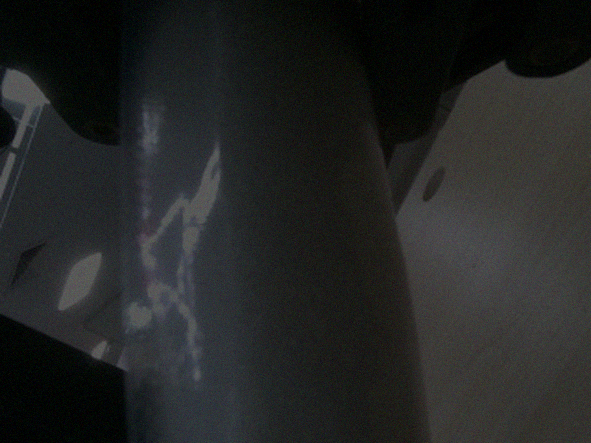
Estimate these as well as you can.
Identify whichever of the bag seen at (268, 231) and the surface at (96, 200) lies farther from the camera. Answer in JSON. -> {"result": "surface at (96, 200)"}
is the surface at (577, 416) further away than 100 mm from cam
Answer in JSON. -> {"result": true}
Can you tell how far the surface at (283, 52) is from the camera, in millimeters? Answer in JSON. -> {"result_mm": 61}
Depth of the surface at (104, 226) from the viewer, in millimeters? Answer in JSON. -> {"result_mm": 3455}
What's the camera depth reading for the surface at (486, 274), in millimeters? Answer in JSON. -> {"result_mm": 308}
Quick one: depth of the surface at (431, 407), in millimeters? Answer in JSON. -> {"result_mm": 300}
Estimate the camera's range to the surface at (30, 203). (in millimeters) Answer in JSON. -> {"result_mm": 2979}
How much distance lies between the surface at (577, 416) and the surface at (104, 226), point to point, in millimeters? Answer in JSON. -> {"result_mm": 3710}
